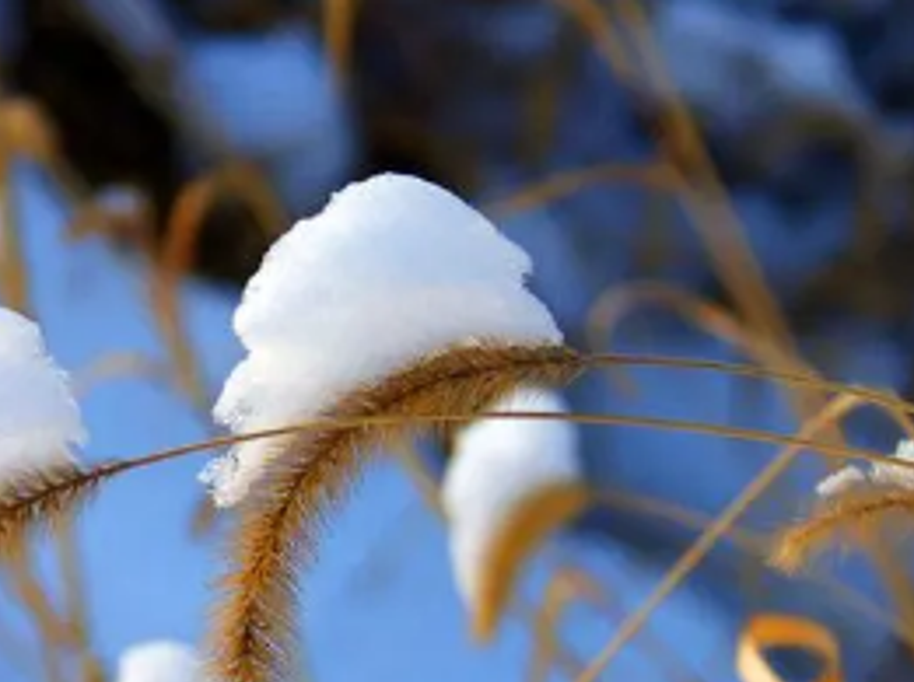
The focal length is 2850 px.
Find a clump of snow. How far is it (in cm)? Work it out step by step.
Pixel: (365, 309)
Edge pixels: (215, 410), (492, 225)
Span in the image = √((492 - 215)² + (410 - 225)²) = 333 px
Real span ≈ 3.1 cm
Depth = focal length · real span / span in the image = 2850 · 3.1 / 333 = 26.5 cm
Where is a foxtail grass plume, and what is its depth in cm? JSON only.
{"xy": [369, 379], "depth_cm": 25.7}
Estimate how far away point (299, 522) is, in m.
0.256
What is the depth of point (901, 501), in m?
0.286
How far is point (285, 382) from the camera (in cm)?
25.9
